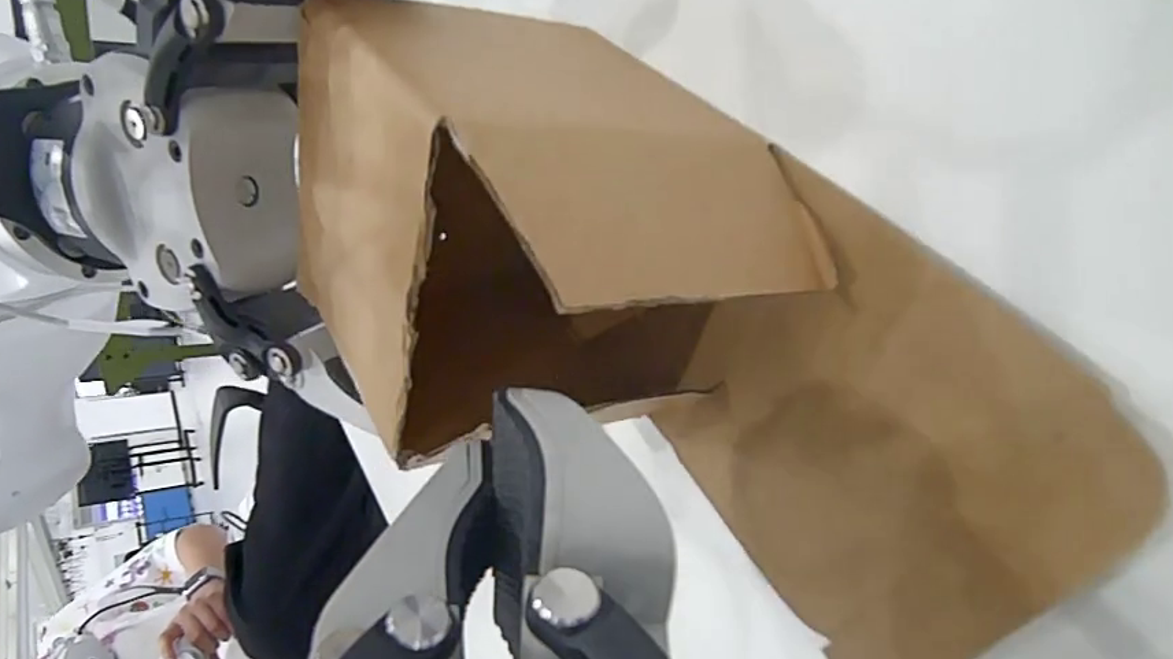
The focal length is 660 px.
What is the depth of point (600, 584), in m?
0.09
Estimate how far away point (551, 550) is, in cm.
9.1
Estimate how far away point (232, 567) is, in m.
0.63
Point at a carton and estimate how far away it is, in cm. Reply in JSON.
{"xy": [514, 206], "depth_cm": 10.6}
